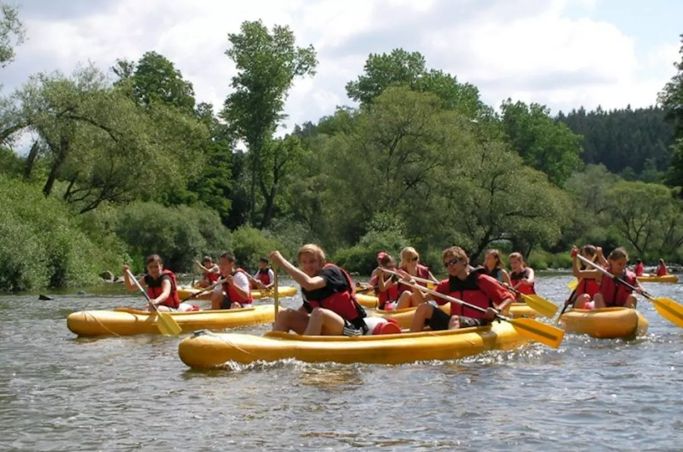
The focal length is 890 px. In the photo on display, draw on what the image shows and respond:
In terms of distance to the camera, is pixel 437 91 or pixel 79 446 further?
pixel 437 91

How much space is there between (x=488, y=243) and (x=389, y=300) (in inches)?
970

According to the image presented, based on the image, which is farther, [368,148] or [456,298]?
[368,148]

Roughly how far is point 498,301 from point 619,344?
5.86 ft

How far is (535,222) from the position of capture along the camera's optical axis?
35.7m

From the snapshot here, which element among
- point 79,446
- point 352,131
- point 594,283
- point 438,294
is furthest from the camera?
point 352,131

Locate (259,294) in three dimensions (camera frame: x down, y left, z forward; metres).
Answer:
(1.38, 1.66, 18.09)

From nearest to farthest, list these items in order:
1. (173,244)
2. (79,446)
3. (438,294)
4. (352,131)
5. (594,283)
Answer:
(79,446), (438,294), (594,283), (173,244), (352,131)

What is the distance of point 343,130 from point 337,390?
137 feet

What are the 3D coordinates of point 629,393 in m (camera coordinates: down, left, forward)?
(1.35, -2.31, 7.17)

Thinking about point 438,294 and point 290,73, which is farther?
point 290,73

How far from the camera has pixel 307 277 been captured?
816 centimetres

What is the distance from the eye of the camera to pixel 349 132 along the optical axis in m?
45.6

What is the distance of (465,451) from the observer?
5473mm

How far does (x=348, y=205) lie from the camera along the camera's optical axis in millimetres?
36281

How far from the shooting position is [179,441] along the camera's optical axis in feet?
18.9

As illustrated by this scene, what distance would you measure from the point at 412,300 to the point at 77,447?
709 centimetres

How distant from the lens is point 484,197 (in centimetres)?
3600

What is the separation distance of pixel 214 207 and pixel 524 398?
131 feet

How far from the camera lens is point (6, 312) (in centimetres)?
1577

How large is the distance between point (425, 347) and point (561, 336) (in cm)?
152

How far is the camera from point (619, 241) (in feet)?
173

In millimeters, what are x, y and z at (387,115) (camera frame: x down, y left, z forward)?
(-4422, -1864, 35812)
